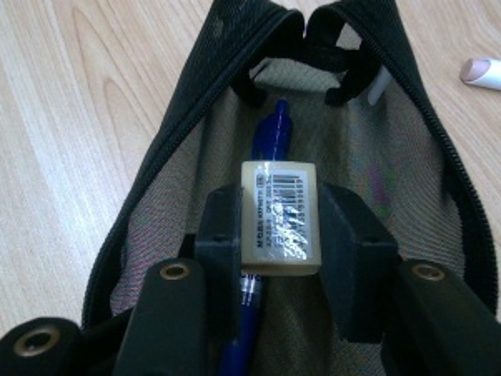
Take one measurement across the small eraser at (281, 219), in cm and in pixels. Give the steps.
Actual span ≈ 3.4 cm
Endpoints: (281, 162), (281, 275)
Apparent span = 275 − 162 = 113 px
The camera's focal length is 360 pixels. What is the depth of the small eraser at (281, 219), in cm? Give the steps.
Distance = focal length × actual span / apparent span = 360 × 3.4 / 113 = 10.8 cm
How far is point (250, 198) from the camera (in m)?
0.105
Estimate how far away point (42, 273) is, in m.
0.161
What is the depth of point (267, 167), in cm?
11.0
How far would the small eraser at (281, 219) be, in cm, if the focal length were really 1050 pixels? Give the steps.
Distance = focal length × actual span / apparent span = 1050 × 3.4 / 113 = 31.6 cm
